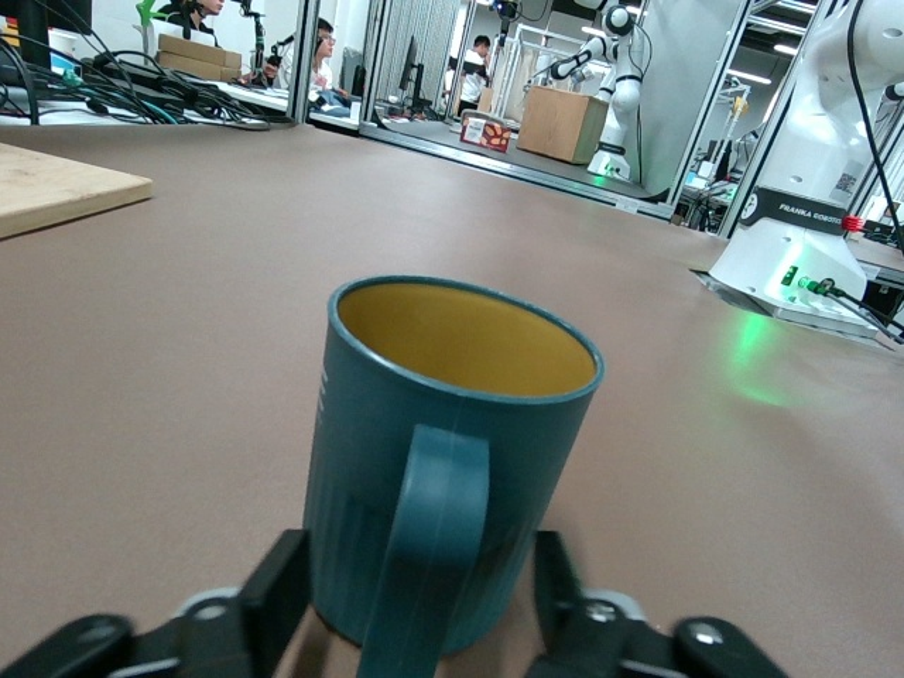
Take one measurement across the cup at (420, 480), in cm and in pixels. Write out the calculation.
True span ≈ 6.9 cm
Edge pixels: (310, 467), (551, 496)
Apparent span = sqrt((551 - 310)^2 + (496 - 467)^2) = 243 px
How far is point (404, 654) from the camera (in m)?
0.121
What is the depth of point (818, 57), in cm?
68.8
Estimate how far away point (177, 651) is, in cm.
10.1
